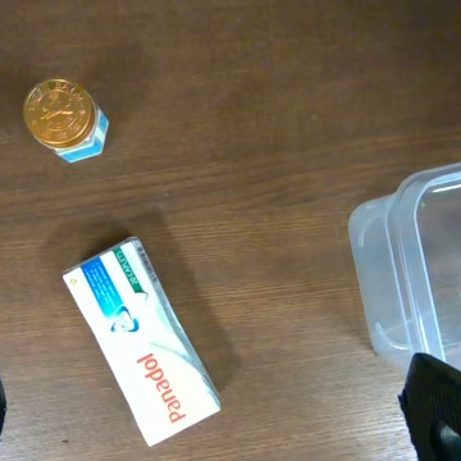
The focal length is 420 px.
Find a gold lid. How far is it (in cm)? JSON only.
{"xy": [59, 106], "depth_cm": 23.6}
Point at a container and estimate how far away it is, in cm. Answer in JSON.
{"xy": [460, 306], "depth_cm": 29.3}
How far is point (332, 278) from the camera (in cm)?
29.0
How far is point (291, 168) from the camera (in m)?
0.291
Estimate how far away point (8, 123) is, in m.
0.286
